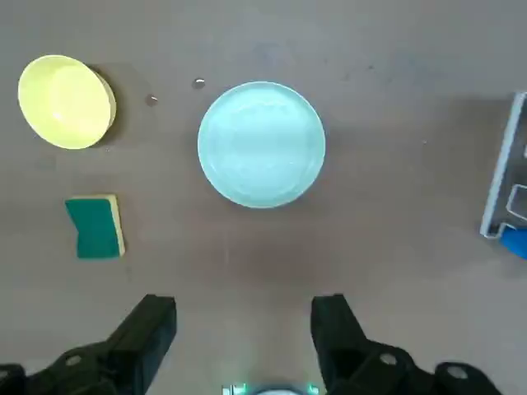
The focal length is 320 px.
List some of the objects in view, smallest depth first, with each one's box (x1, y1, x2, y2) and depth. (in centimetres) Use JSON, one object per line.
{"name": "yellow bowl", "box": [18, 55, 116, 149], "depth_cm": 45.1}
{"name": "light blue plate", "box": [198, 81, 325, 208], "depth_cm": 47.4}
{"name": "green sponge", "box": [65, 195, 125, 258], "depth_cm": 49.0}
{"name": "metal dish rack", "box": [480, 92, 527, 239], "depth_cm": 50.0}

